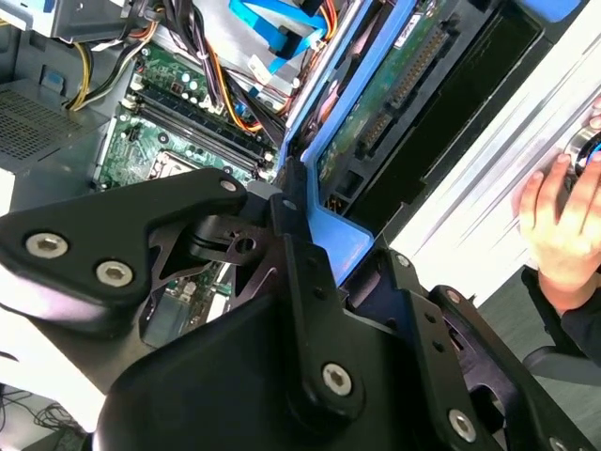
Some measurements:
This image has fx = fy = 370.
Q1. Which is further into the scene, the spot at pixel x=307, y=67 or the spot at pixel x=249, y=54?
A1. spot at pixel x=249, y=54

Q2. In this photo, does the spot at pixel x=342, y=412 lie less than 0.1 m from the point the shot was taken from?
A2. yes

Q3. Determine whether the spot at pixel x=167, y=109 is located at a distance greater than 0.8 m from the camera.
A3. no

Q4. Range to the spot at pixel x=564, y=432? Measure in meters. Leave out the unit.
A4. 0.083

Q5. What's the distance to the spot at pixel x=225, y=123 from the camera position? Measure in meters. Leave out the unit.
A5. 0.376

